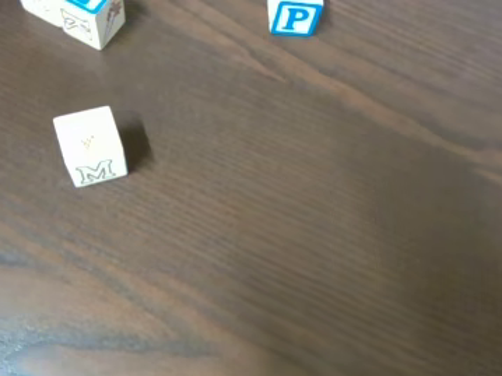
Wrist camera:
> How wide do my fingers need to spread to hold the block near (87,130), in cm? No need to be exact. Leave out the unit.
3
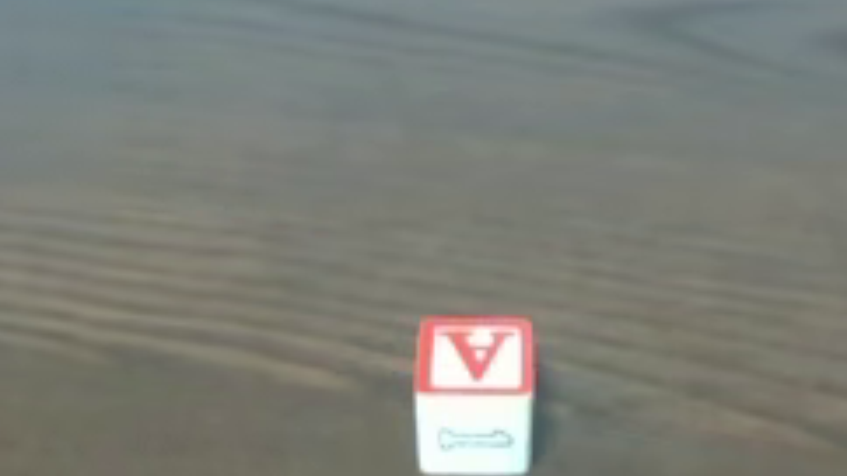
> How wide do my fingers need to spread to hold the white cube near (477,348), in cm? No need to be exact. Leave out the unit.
3
